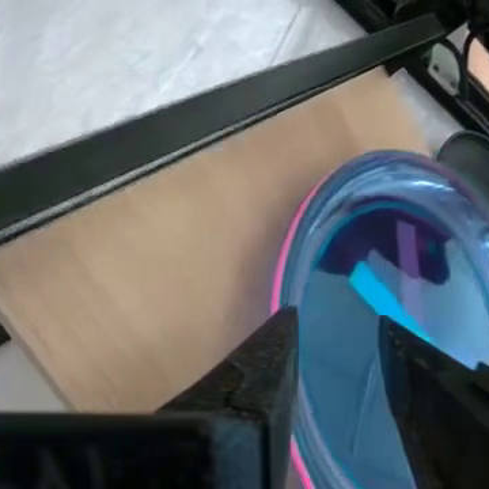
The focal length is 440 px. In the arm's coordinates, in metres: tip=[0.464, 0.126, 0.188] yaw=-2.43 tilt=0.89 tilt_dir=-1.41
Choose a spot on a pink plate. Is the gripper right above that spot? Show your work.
Pink plate: pixel (285, 291)
Going straight down, the gripper lands at: (138, 371)
Gap right in the picture ≈ 0.002 m
Gap up in the picture ≈ 0.013 m
Picture right, in the arm's axes = (cos(yaw), sin(yaw)) = (cos(-2.43), sin(-2.43)) = (-0.757, -0.653)
Picture up, in the arm's axes = (-sin(yaw), cos(yaw)) = (0.653, -0.757)
Move = gap right * picture right + gap up * picture up = 0.002 * (-0.757, -0.653) + 0.013 * (0.653, -0.757) = (0.007, -0.011) m
New position = tip + move = (0.464, 0.126) + (0.007, -0.011) = (0.471, 0.115) m
Length of the move = sqrt(0.007^2 + (-0.011)^2) = 0.013 m
Lined up (within 0.02 m)? 0.013 < 0.02, so yes
